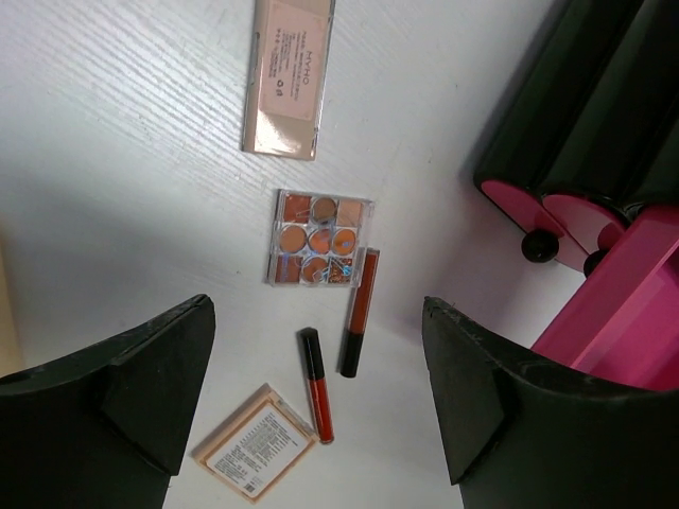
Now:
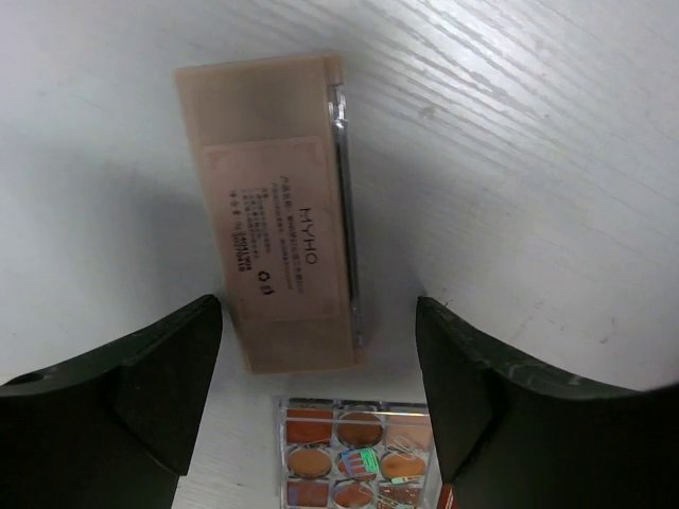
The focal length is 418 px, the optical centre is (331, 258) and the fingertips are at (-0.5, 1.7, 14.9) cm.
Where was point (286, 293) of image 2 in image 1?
[288, 97]
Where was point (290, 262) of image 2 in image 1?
[295, 79]
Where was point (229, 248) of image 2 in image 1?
[267, 60]
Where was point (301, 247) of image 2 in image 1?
[302, 72]
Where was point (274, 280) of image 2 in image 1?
[284, 87]
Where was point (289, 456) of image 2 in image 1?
[282, 233]
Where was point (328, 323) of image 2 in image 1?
[304, 123]
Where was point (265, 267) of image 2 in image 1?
[282, 78]
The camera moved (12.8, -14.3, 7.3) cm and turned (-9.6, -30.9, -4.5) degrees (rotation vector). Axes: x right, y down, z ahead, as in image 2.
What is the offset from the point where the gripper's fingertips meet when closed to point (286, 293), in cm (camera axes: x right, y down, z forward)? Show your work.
Same point in image 1: (288, 97)
Lens distortion: small
Corrected for the turn = (288, 97) rotated by (9.6, 30.9, 4.5) degrees = (554, -9)
Shift in y = -9 - 293 = -302 px
Pixels from centre = -9 - 258 = -267 px
Depth = (focal length * move down - pixels from centre * move ahead) / shift = (418 * (-14.3) - (-267) * 7.3) / (-302) = (-5977.4 - (-1949.1)) / (-302) = -4028.3 / (-302) = 13.3 cm
Right of the camera = (x - centre x) * depth / focal length = (286 - 331) * 13.3 / 418 = -1.4 cm
Down from the camera = (y - centre y) * depth / focal length = (293 - 258) * 13.3 / 418 = 1.1 cm
From the fingertips = (right, down, depth) - fingertips = (-1.4, 1.1, 13.3) - (-0.5, 1.7, 14.9) = (-0.9, -0.6, -1.6) cm
Would closing now pinch that exact spot? maybe
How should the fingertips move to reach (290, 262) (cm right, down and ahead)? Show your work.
Same point in image 1: (295, 79)
Lens distortion: small
Corrected for the turn = (295, 79) rotated by (9.6, 30.9, 4.5) degrees = (566, -35)
Shift in y = -35 - 262 = -297 px
Pixels from centre = -35 - 258 = -293 px
Depth = (focal length * move down - pixels from centre * move ahead) / shift = (418 * (-14.3) - (-293) * 7.3) / (-297) = (-5977.4 - (-2138.9)) / (-297) = -3838.5 / (-297) = 12.9 cm
Right of the camera = (x - centre x) * depth / focal length = (290 - 331) * 12.9 / 418 = -1.3 cm
Down from the camera = (y - centre y) * depth / focal length = (262 - 258) * 12.9 / 418 = 0.1 cm
From the fingertips = (right, down, depth) - fingertips = (-1.3, 0.1, 12.9) - (-0.5, 1.7, 14.9) = (-0.8, -1.6, -2.0) cm
Would closing now pinch that exact spot? no
